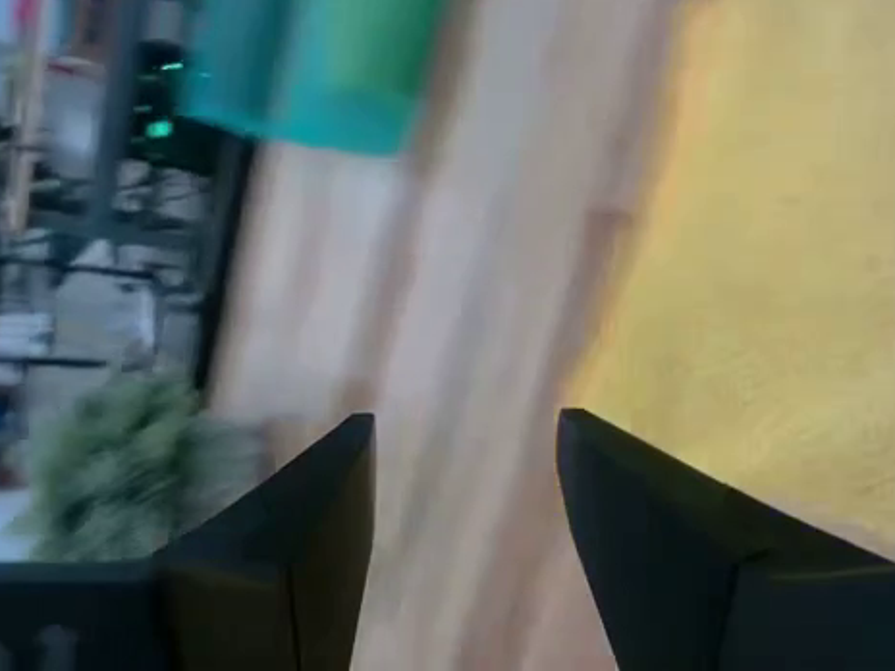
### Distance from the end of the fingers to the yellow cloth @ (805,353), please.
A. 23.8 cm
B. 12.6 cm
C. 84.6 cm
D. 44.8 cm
B.

